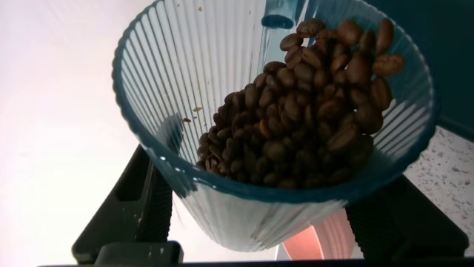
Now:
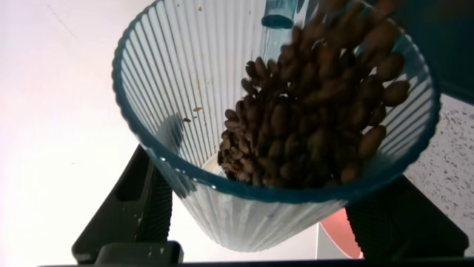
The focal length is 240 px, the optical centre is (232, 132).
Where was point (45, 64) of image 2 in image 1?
[10, 35]
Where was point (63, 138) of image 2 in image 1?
[15, 122]
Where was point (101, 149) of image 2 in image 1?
[60, 141]
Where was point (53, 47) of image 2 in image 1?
[24, 18]
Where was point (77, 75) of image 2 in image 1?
[47, 54]
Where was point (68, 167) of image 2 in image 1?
[15, 156]
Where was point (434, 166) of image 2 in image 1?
hidden
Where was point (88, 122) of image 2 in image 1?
[50, 108]
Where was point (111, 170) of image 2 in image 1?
[67, 166]
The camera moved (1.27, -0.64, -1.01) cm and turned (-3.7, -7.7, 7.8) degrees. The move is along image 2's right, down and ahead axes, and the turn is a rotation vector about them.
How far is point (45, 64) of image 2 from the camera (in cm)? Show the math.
Same point in image 1: (10, 35)
Lens distortion: small
Corrected for the turn = (10, 35) rotated by (3.7, 7.7, -7.8) degrees = (49, 55)
Disparity in y = 55 - 64 = -9 px, too small to triangulate
Estimated depth ≈ 27.7 cm
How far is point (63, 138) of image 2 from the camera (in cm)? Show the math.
Same point in image 1: (15, 122)
Lens distortion: small
Corrected for the turn = (15, 122) rotated by (3.7, 7.7, -7.8) degrees = (67, 133)
Disparity in y = 133 - 138 = -5 px, too small to triangulate
Estimated depth ≈ 33.4 cm
